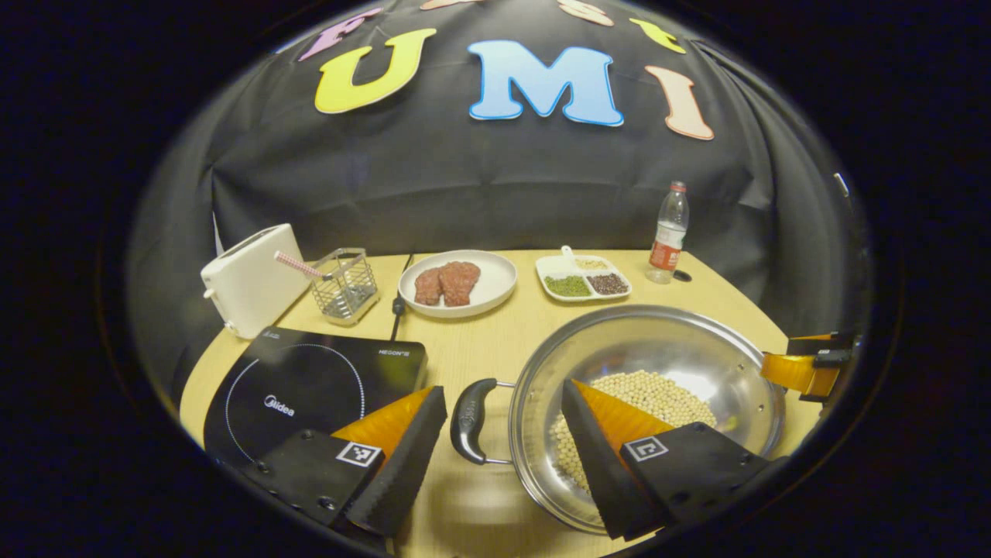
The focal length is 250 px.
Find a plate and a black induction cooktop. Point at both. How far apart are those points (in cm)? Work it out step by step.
Plate: at (497, 280), depth ~ 46.0 cm
Black induction cooktop: at (307, 380), depth ~ 19.0 cm
Difference in the image plane ~ 24.2 cm
Depth difference = 46.0 - 19.0 = 27.0 cm
Total distance = sqrt(difference in the image plane**2 + depth difference**2) = sqrt(24.2**2 + 27.0**2) = 36.3 cm
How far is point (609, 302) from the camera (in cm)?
38.6
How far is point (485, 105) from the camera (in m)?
0.41
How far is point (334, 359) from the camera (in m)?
0.22
